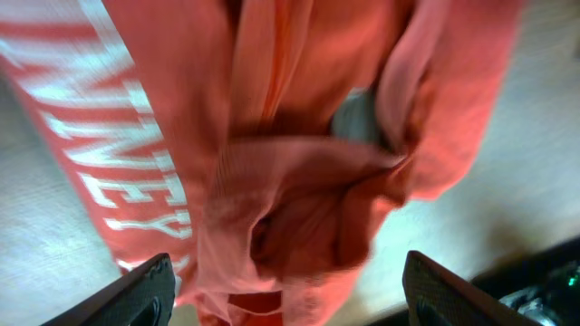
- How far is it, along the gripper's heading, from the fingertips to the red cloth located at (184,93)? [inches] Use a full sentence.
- Ignoring sideways offset, the red cloth located at (184,93) is ahead of the fingertips along the gripper's axis by 3.0 inches.
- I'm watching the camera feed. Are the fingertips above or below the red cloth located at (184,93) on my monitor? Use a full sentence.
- In the photo, the fingertips are below the red cloth located at (184,93).
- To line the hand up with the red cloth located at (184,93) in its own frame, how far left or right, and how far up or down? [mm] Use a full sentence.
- The gripper should go 53 millimeters to the left and 39 millimeters up.
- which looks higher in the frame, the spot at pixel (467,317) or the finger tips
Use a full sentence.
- The finger tips are higher in the frame.
